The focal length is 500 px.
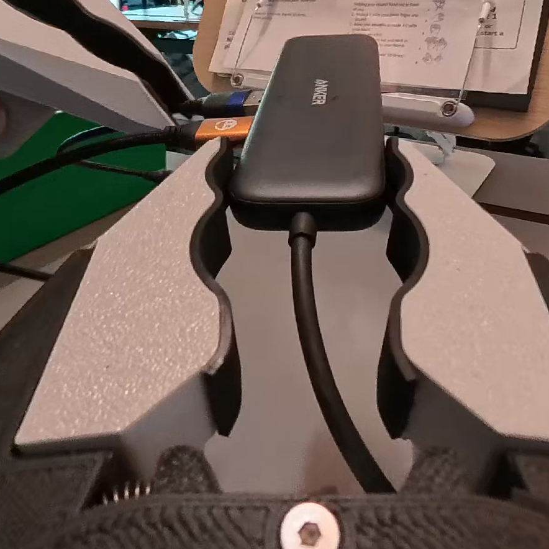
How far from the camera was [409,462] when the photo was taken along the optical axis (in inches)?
9.17

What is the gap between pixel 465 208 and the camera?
0.327 ft

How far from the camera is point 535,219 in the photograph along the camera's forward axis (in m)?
0.41

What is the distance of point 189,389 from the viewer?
0.239ft

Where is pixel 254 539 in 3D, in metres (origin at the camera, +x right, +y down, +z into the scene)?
(-0.002, 0.025, 0.055)

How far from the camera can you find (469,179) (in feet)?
1.58

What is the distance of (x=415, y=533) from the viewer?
0.05 metres

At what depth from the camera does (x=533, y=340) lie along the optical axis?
0.07 metres

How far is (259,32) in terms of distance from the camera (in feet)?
1.41

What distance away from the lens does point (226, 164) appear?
12.5 cm
